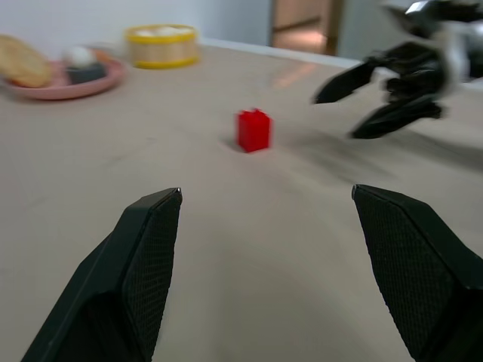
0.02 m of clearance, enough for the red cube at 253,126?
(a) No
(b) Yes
(a)
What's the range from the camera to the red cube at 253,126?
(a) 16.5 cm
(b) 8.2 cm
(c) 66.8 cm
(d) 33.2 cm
(d)
